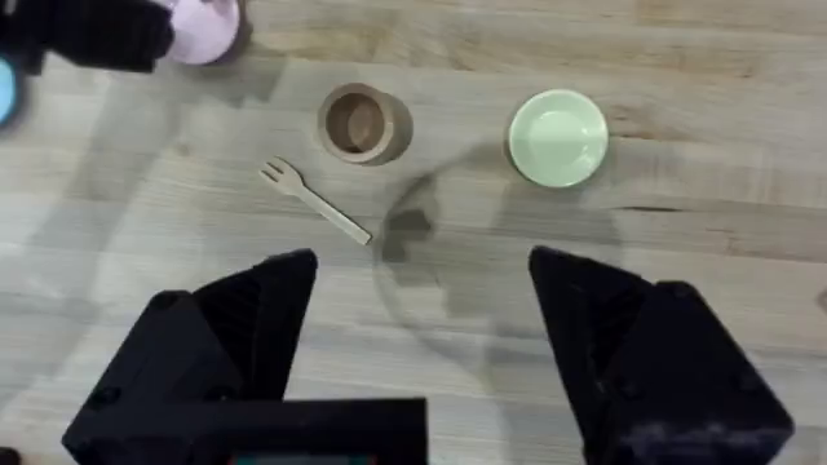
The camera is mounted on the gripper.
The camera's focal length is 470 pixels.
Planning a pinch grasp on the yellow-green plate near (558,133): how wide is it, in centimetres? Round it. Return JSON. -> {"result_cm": 8}
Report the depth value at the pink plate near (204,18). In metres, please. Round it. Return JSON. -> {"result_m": 0.38}
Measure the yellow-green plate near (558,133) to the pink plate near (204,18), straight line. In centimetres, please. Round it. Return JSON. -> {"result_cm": 30}
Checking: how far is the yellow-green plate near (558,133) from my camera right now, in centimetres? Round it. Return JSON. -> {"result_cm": 39}
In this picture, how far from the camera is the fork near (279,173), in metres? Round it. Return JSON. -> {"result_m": 0.41}
